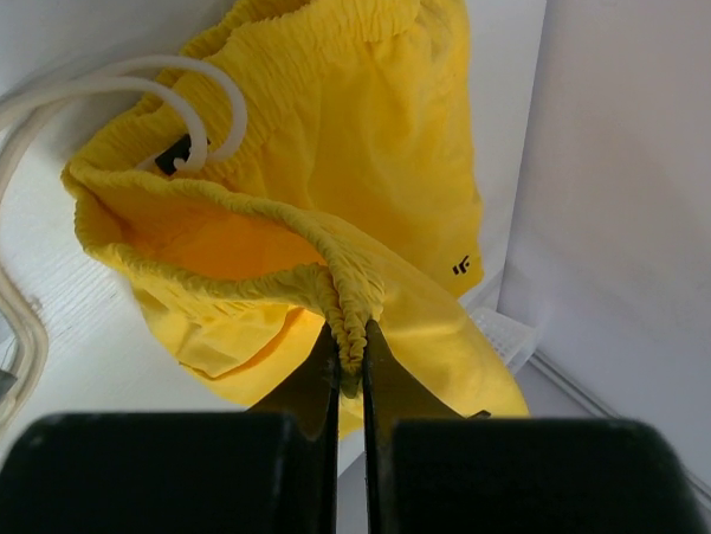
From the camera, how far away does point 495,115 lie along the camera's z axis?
0.423 metres

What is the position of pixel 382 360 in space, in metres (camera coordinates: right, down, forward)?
(0.006, 0.020, 0.102)

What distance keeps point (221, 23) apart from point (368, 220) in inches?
5.74

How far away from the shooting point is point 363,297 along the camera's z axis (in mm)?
135

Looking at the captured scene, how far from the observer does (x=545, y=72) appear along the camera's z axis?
421mm

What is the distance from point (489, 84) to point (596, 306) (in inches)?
15.58

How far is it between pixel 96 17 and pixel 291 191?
0.383ft

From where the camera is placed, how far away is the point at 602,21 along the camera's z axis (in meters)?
0.342

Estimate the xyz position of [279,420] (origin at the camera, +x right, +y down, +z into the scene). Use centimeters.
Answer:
(-0.6, 1.2, 3.6)

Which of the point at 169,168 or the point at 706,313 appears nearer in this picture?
the point at 169,168

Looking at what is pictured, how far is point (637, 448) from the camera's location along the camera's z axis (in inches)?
1.25

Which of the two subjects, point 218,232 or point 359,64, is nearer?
point 218,232

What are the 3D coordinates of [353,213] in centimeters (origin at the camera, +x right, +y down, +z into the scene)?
(-0.2, -3.5, 29.5)

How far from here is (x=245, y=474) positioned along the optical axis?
31 mm

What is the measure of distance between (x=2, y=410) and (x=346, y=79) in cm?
25.4

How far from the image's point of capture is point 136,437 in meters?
0.033

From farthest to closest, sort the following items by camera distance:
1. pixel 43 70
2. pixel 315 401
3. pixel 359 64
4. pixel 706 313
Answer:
1. pixel 706 313
2. pixel 359 64
3. pixel 43 70
4. pixel 315 401

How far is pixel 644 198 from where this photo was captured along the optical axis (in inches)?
16.91

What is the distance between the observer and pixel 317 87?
233 mm

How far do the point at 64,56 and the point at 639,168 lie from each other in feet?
1.434

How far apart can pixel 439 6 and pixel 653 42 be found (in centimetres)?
17.6

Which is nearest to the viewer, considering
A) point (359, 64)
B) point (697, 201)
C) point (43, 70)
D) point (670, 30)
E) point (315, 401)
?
point (315, 401)

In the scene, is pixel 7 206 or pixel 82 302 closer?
pixel 7 206
